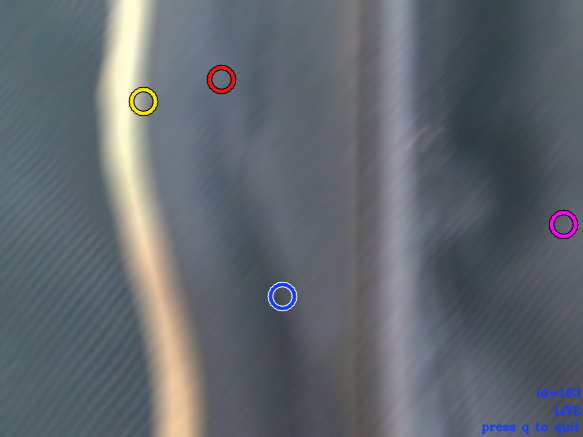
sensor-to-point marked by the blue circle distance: 4.6 inches
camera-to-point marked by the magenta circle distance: 3.7 inches
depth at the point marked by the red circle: 5.0 inches
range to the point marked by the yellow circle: 5.1 inches
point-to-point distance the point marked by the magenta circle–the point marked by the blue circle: 2.0 inches
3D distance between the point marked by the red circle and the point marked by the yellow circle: 0.6 inches
